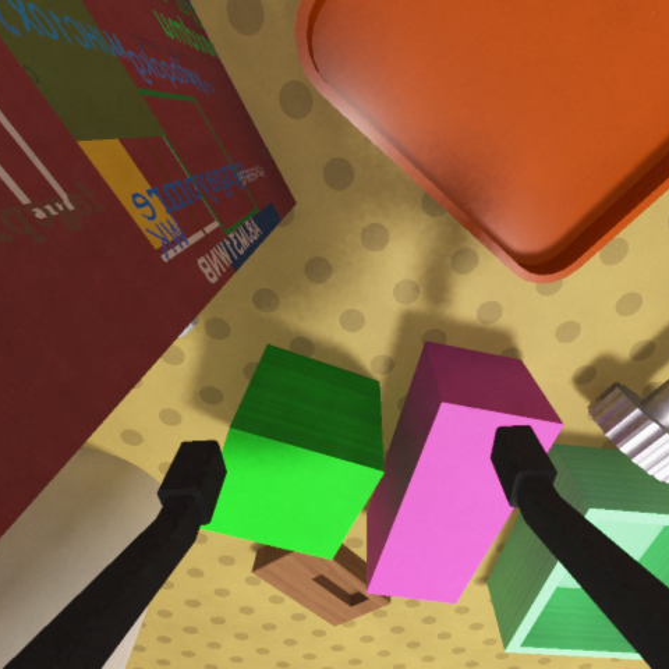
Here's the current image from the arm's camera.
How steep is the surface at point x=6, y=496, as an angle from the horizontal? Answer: 90 degrees
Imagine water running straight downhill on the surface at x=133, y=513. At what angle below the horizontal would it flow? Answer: 83 degrees
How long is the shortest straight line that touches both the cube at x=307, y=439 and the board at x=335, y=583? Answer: 2 inches
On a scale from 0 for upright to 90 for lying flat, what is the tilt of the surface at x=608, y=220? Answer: 2 degrees
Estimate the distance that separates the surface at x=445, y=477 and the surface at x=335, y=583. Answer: 5 inches
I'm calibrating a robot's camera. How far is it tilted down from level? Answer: 61 degrees
